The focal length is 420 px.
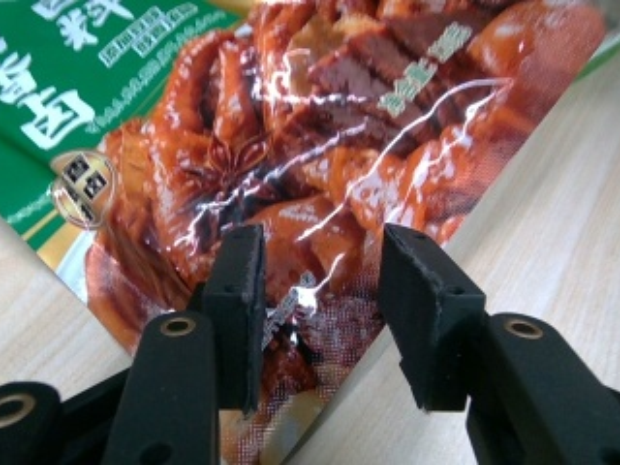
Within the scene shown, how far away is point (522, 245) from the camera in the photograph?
0.465 ft

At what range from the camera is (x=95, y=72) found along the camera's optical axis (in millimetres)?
135

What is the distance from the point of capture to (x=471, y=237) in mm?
141

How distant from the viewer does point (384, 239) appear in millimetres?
103

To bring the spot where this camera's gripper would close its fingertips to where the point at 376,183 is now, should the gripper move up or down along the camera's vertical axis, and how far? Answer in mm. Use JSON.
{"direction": "up", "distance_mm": 20}

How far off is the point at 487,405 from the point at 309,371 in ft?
0.156

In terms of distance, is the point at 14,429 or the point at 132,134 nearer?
the point at 14,429

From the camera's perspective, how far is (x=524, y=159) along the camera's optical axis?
6.38 inches

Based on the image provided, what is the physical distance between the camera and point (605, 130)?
17.6 centimetres

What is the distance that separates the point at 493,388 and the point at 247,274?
1.72 inches

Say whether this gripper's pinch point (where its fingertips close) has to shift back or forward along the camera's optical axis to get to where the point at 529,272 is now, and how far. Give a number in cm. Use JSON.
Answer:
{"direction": "forward", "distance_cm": 2.4}

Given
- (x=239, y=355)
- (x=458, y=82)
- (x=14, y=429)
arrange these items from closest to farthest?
(x=14, y=429)
(x=239, y=355)
(x=458, y=82)

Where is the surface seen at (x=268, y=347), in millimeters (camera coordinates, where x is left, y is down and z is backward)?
(11, 30, -107)

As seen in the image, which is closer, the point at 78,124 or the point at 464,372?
the point at 464,372

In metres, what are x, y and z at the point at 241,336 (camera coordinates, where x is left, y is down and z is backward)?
(0.012, 0.018, -0.071)

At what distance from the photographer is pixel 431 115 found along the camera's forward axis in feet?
0.401

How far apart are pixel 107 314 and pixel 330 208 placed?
6.8 centimetres

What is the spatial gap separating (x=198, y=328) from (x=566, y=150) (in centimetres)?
16.2

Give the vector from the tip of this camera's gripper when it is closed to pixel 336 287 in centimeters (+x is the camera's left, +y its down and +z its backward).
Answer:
(-0.3, 0.8, 0.2)

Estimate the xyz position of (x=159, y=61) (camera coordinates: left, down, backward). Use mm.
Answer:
(49, -56, -133)

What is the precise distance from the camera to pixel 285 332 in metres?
0.108

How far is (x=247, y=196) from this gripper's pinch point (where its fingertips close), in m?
0.027

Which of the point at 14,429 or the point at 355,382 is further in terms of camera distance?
the point at 355,382

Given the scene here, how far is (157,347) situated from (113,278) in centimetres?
6.3

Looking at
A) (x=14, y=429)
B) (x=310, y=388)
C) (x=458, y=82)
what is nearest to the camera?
(x=14, y=429)

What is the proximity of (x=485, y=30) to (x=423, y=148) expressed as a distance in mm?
45

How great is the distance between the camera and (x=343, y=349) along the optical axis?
0.108 meters
